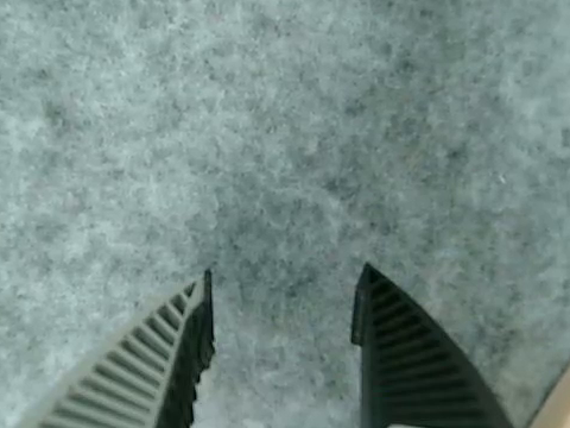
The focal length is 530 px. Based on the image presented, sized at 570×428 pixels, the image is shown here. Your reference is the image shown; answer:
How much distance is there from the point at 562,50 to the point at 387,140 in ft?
0.161

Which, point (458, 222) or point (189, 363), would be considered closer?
point (189, 363)

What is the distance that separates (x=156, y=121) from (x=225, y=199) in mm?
24

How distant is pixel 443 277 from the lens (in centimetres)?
14.1

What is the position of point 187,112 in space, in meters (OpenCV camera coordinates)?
(-0.023, -0.024, 0.126)

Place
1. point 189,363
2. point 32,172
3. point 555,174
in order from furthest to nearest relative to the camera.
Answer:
point 555,174
point 32,172
point 189,363

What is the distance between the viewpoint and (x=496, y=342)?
0.146 meters

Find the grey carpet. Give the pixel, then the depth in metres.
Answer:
(245, 76), 0.126 metres

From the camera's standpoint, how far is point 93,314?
0.129 metres

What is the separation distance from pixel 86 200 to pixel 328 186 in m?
0.058

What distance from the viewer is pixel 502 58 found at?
135 millimetres

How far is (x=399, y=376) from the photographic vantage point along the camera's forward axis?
94 millimetres

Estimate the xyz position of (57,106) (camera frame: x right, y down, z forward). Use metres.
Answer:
(-0.051, -0.024, 0.120)

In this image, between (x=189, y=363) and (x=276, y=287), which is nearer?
(x=189, y=363)

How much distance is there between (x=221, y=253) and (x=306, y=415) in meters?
0.049

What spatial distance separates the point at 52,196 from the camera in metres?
0.123

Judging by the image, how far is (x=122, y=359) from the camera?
9.3cm

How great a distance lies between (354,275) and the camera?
137mm
